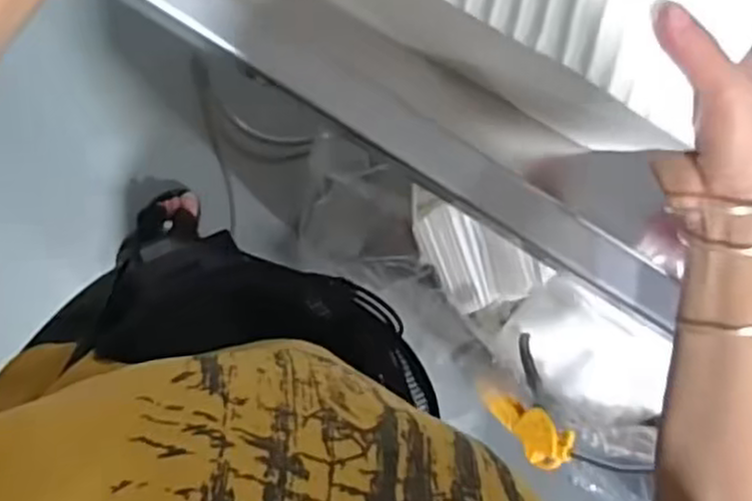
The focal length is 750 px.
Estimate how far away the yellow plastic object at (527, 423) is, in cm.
76.4
